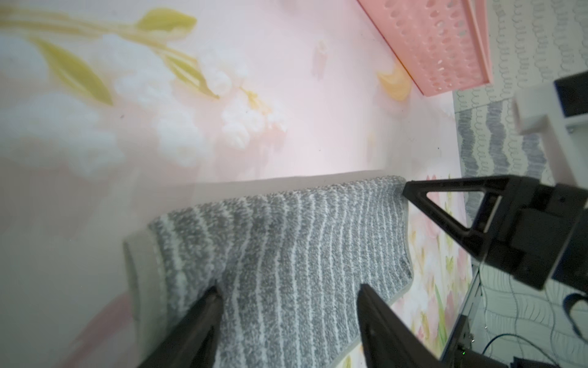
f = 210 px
<question>For alignment with the pink basket at (x=433, y=32), would you move the gripper left or right?</question>
<answer>right</answer>
<question>In the image seen by the wrist camera, must the arm shift upward or downward to aim at the pink basket at (x=433, y=32)?</question>
<answer>up</answer>
<question>How far does the hand need to go straight ahead to be even with the pink basket at (x=433, y=32)?</question>
<answer>9 inches</answer>
